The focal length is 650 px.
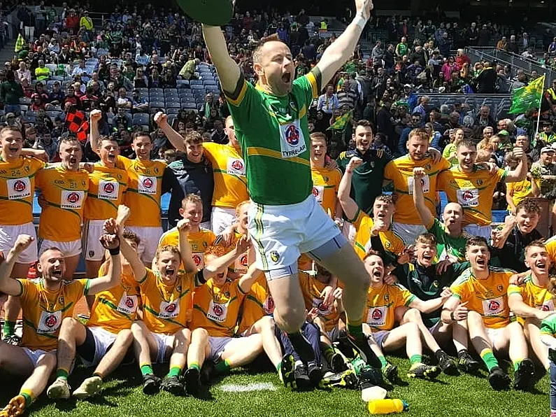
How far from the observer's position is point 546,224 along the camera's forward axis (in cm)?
687

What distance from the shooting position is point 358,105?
15359 millimetres

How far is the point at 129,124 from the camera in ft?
46.6

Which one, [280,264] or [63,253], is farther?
[63,253]

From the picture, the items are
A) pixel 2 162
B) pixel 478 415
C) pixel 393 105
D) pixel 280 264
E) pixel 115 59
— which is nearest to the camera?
pixel 280 264

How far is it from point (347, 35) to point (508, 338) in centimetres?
278

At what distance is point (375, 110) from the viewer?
47.7 feet

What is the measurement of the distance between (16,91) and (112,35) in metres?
6.73

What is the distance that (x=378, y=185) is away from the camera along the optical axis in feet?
21.7

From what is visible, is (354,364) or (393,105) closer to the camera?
(354,364)

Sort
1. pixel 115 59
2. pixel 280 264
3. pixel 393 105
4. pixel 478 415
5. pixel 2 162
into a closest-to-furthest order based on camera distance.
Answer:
pixel 280 264, pixel 478 415, pixel 2 162, pixel 393 105, pixel 115 59

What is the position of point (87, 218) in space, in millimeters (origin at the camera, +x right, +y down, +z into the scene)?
(-1865, 99, 6418)

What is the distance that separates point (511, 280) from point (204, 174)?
9.69ft

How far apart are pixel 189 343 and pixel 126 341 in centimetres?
48

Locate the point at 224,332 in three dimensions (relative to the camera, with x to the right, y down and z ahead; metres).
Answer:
(-0.44, 1.02, 5.39)

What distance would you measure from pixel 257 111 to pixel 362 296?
1.28 m

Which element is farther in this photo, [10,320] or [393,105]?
[393,105]

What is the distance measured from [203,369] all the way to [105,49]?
16223 millimetres

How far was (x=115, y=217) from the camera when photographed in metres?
6.30

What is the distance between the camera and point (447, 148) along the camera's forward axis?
929cm

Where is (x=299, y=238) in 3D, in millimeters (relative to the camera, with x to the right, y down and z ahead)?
(127, 174, 3836)

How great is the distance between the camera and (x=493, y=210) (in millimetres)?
8547

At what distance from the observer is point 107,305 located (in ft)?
17.3
